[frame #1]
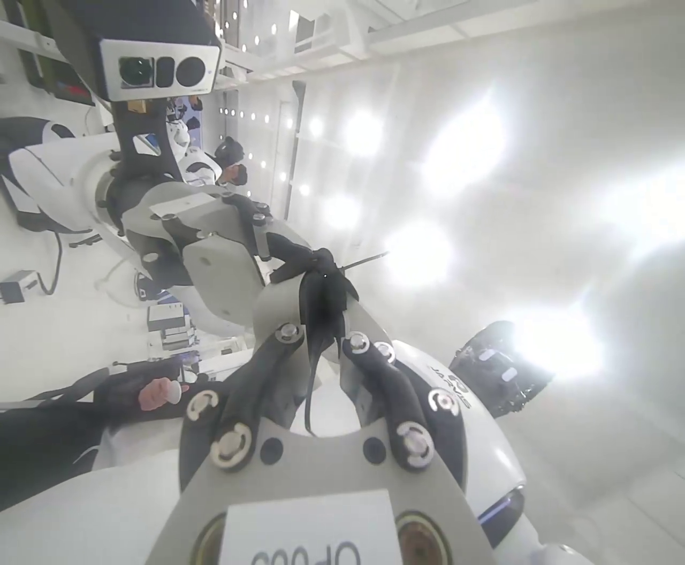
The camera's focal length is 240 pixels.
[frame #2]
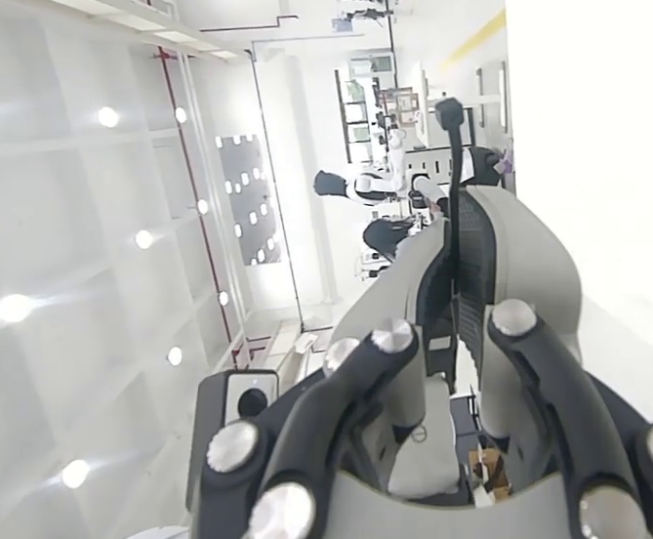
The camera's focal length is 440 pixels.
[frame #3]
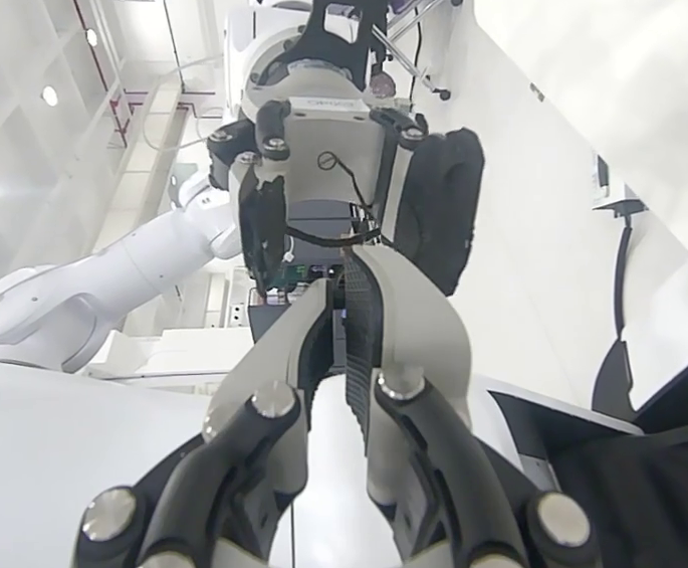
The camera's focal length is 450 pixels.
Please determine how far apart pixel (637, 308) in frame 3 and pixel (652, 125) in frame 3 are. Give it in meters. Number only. 1.11
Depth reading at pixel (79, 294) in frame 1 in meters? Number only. 2.27
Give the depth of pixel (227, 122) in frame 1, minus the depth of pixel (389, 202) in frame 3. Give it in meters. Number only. 6.43
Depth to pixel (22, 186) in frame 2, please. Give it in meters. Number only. 5.36
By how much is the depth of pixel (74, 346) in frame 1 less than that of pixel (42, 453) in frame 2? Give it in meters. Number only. 3.20
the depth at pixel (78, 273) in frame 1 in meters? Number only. 2.27
